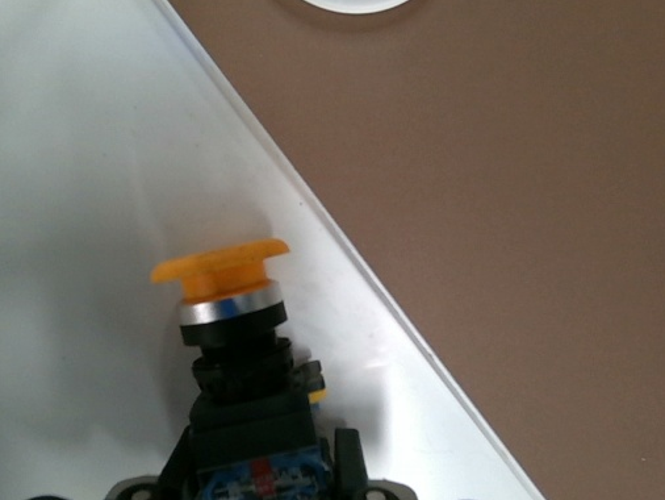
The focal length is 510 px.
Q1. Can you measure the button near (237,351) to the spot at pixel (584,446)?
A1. I get 35.7 cm.

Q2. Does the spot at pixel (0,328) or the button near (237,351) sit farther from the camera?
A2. The spot at pixel (0,328) is further away.

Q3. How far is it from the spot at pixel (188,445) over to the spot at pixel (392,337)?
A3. Looks like 7.1 cm.

